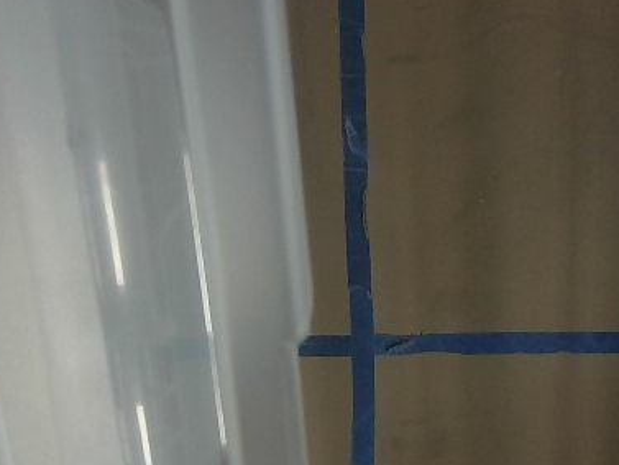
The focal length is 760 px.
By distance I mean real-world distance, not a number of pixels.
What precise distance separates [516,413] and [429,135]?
129 millimetres

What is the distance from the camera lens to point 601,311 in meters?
0.312

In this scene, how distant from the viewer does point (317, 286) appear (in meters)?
0.322

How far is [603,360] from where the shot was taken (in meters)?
0.317

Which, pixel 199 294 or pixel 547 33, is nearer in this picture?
pixel 547 33

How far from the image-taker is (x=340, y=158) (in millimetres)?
308

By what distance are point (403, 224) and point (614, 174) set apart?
88 mm

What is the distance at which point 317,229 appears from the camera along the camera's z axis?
12.44 inches

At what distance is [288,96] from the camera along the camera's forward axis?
30.4 cm

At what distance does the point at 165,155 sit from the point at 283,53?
0.062 metres

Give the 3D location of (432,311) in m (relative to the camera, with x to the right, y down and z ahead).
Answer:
(0.052, 0.034, 0.319)

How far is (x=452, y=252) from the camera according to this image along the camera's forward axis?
1.025 feet

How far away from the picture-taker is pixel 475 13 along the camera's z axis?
0.290 m

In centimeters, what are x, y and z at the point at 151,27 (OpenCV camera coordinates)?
(-6.0, -7.8, 30.1)

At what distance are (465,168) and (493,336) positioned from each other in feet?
0.242

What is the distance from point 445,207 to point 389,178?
26 mm

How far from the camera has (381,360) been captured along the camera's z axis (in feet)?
1.073

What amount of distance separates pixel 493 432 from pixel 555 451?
0.098ft

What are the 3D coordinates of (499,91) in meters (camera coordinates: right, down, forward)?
(0.075, -0.056, 0.295)

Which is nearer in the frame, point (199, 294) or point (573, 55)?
point (573, 55)

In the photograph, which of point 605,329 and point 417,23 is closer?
point 417,23
